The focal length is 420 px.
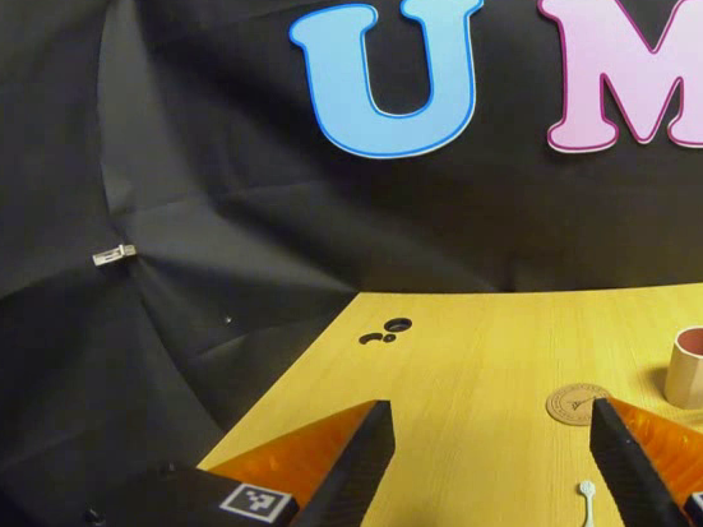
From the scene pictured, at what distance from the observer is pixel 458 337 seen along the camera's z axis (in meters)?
0.68

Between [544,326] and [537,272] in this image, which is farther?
[537,272]

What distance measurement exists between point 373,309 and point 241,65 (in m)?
0.61

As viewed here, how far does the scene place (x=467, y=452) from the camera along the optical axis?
429 millimetres

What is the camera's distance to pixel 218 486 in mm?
92

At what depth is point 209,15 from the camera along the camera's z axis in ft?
2.20

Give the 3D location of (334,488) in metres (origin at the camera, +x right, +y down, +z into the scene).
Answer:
(-0.011, 0.072, 0.101)

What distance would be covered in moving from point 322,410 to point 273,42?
0.69 metres

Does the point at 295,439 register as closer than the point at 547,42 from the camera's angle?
Yes

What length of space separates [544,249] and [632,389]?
1.180ft

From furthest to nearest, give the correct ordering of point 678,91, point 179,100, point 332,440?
point 179,100 > point 678,91 > point 332,440

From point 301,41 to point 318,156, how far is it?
24.3 cm

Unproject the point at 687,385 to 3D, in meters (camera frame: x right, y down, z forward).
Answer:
(0.380, 0.187, 0.347)

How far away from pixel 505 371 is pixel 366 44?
63.3 cm

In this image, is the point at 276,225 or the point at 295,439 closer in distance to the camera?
the point at 295,439

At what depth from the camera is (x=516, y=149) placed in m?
0.60

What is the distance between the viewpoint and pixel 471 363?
1.974 feet

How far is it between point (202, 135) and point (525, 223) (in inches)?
26.91

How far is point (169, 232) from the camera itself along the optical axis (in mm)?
804

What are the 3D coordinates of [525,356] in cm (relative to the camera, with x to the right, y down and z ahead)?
(26.1, 17.2, 58.3)

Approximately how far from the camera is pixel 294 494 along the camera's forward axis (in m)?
0.10

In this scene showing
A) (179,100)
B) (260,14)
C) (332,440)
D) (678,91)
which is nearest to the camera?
(332,440)

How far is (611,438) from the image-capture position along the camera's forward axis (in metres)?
0.11
